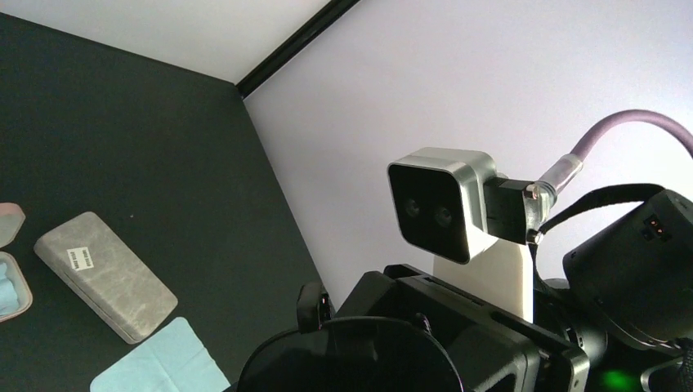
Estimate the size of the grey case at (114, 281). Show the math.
Actual span ~ 15.7 cm
Endpoints: (58, 227), (158, 324)
Span in pixels = sqrt((158 - 58)**2 + (324 - 227)**2) = 139 px
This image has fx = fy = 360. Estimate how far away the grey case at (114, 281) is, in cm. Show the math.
Depth = focal length * actual span / span in pixels = 360 * 15.7 / 139 = 40.7 cm
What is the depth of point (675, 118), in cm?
56.3
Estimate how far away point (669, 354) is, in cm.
18.7
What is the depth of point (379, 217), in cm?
78.7
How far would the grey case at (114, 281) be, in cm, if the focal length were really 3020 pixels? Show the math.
Depth = focal length * actual span / span in pixels = 3020 * 15.7 / 139 = 341.1 cm
